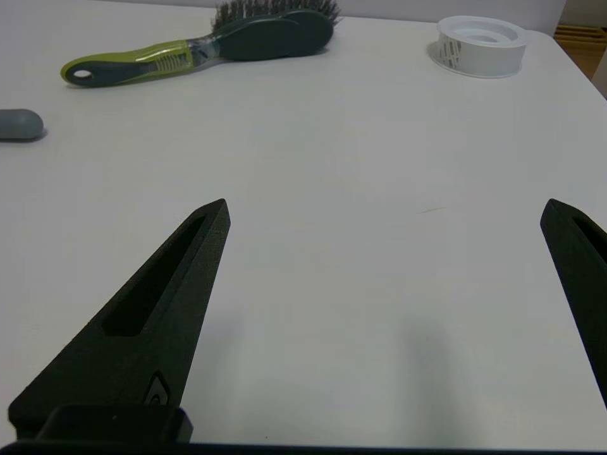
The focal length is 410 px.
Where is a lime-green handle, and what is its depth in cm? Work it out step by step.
Pixel: (99, 70)
Edge pixels: (62, 76), (191, 54)
Apparent span = sqrt((191 - 62)^2 + (76 - 54)^2) = 131 px
True span ≈ 11.2 cm
Depth = focal length * true span / apparent span = 410 * 11.2 / 131 = 35.1 cm
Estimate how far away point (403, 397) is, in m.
0.178
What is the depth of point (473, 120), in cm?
36.3
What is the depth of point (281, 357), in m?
0.189
